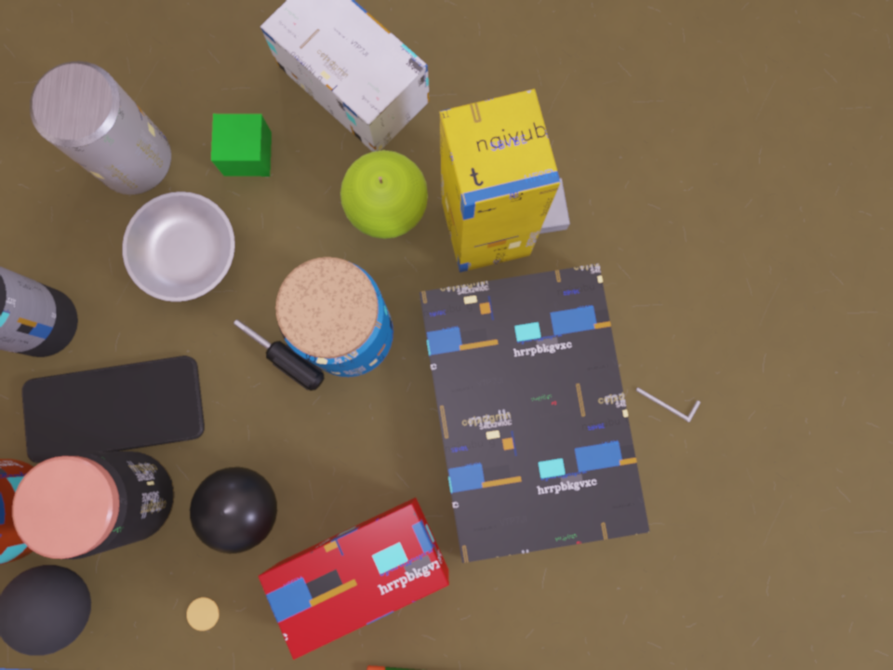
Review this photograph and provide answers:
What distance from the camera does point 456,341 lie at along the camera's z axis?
669 mm

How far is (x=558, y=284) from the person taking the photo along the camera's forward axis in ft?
2.217

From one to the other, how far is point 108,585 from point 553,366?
15.87 inches

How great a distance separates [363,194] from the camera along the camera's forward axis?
653 millimetres

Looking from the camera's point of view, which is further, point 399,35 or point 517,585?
point 399,35

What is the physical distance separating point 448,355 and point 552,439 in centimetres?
10.6

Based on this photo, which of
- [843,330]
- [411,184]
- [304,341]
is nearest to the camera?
[304,341]

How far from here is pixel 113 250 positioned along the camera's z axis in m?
0.712

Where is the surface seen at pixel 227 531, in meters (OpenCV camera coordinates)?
(-0.163, 0.147, 0.618)

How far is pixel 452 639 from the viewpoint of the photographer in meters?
0.668

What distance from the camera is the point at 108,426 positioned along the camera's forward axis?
68.3 centimetres

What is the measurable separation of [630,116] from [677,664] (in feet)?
1.512

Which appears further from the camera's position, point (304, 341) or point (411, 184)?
point (411, 184)

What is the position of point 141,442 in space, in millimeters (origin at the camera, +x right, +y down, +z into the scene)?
(-250, 88, 681)

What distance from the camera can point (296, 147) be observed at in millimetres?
724

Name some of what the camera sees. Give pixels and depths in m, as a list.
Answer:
- box [354,578]: 0.599 m
- book [532,413]: 0.661 m

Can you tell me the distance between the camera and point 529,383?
2.181 ft

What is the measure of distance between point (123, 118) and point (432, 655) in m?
0.479
